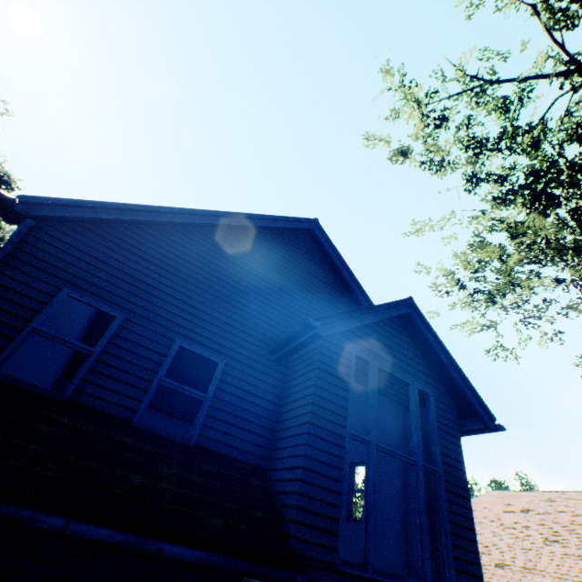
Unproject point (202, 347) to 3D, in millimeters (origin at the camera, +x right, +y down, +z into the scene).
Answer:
(-1733, 1105, 5763)

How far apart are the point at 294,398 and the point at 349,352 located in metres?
1.51

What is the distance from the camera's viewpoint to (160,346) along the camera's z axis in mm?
5352

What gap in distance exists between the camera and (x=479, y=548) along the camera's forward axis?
12009mm

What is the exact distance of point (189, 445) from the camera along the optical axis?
15.8ft

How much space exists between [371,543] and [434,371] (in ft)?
13.8

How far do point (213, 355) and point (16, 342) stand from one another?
9.58ft

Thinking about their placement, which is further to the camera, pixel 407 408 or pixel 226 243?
pixel 407 408

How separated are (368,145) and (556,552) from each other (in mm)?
16483

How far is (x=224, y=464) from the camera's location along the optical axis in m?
4.86

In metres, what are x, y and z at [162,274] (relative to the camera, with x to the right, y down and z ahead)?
(-2.64, -0.33, 6.06)

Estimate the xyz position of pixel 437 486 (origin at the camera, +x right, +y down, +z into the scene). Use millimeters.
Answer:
(2896, 3871, 5817)

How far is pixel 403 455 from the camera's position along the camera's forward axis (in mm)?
5647

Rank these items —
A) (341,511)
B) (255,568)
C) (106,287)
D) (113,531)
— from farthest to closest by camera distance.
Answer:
(106,287)
(341,511)
(255,568)
(113,531)

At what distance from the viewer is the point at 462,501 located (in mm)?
5888

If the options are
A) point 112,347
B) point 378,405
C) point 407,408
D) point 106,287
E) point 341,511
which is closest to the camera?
point 341,511

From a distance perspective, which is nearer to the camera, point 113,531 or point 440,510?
point 113,531

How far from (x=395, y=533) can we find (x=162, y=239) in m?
9.06

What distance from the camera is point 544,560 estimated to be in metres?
10.3

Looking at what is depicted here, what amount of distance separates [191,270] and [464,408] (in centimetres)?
728

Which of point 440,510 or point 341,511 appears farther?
point 440,510

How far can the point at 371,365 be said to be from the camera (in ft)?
20.9

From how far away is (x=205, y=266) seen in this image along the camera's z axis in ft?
22.0
